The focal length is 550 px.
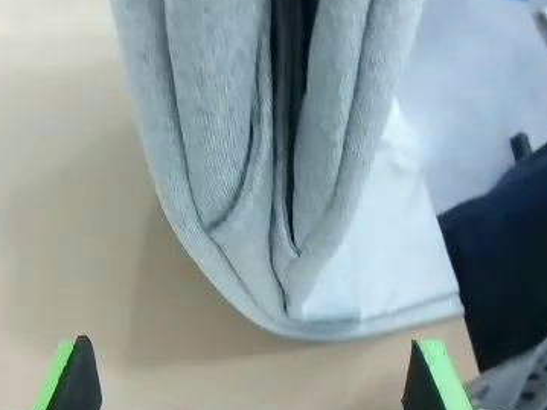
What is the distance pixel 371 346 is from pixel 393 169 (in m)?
0.199

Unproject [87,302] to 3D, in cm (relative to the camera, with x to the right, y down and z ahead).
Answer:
(-13.5, 7.1, 38.3)

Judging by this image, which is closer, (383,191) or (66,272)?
(66,272)

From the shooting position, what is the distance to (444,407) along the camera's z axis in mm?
102

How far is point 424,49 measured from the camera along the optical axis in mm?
2245

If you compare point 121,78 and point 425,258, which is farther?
point 425,258

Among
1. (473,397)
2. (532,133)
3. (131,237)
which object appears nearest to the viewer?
(473,397)

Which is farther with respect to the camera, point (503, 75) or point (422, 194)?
point (503, 75)

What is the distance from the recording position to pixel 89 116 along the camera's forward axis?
447 mm

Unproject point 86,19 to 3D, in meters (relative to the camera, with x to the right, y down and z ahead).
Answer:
(-0.179, -0.179, 0.489)

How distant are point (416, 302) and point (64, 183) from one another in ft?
1.113

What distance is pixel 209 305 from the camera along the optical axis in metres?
0.426

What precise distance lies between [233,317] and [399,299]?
0.171 metres

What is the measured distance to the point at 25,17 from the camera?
0.459m

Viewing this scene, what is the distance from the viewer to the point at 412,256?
1.774 feet

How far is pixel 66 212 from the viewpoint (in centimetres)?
40.5

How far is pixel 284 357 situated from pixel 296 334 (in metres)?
0.023

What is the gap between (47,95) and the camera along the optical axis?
1.439 ft

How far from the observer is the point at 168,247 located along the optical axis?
1.414ft

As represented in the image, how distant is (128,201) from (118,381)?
0.143 m

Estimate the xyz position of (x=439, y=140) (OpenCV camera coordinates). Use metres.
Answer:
(0.631, -0.241, 2.023)

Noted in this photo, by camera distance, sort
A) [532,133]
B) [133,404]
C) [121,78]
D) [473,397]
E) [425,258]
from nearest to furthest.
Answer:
[473,397] → [133,404] → [121,78] → [425,258] → [532,133]

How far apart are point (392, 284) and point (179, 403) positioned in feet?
0.772
